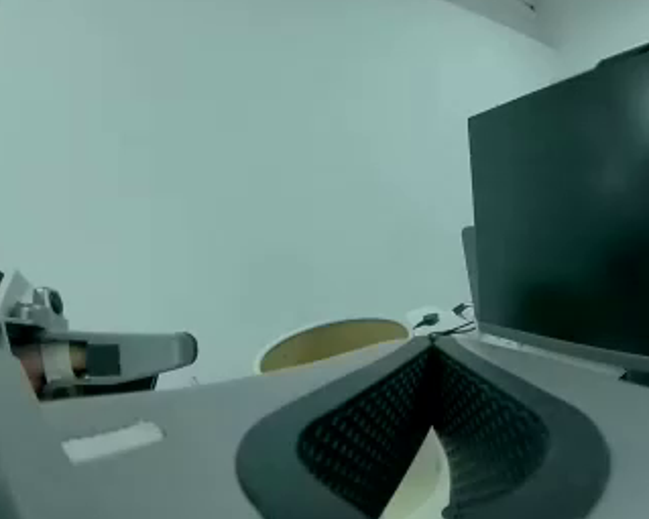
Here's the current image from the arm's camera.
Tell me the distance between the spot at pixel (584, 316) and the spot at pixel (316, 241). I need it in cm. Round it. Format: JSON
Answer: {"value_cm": 117}
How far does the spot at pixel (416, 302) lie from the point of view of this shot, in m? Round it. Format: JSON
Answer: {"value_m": 1.52}
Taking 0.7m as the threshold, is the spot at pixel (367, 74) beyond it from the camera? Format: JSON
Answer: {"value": true}
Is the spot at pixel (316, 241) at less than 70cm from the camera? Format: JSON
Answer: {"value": false}
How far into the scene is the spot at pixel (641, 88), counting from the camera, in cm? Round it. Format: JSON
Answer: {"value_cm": 14}
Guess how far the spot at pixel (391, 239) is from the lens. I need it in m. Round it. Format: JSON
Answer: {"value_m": 1.47}
